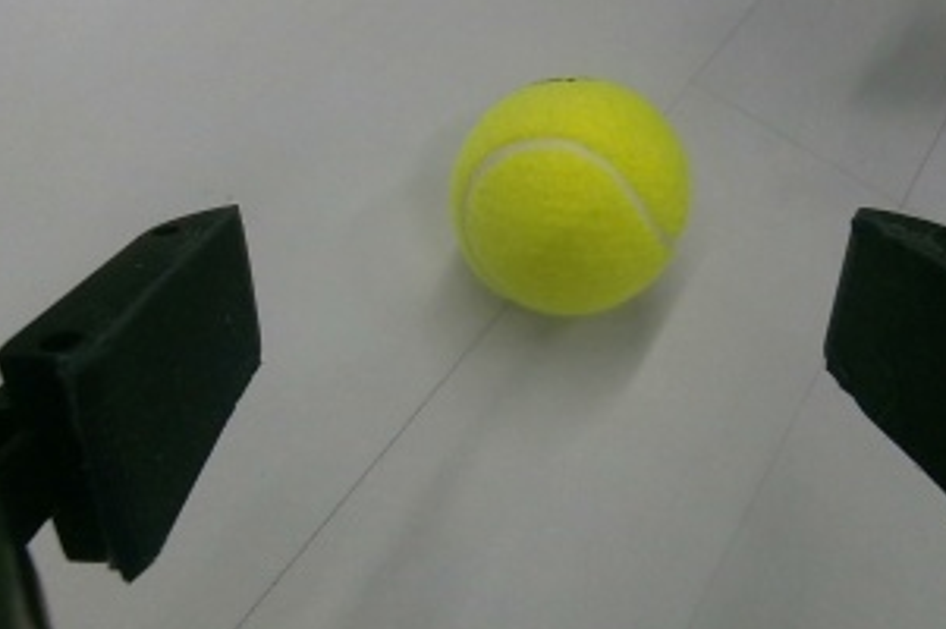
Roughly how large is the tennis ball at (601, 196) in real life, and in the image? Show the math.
Physical size: about 6.3 cm
Endpoints: (451, 196), (686, 196)
Size in the image = 686 - 451 = 235 px
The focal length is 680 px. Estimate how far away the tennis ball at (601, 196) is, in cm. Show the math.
Depth = focal length * physical size / size in the image = 680 * 6.3 / 235 = 18.2 cm
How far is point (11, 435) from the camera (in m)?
0.065
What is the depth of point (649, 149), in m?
0.173
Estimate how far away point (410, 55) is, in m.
0.262
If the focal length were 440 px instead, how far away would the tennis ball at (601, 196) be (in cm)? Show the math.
Depth = focal length * physical size / size in the image = 440 * 6.3 / 235 = 11.8 cm
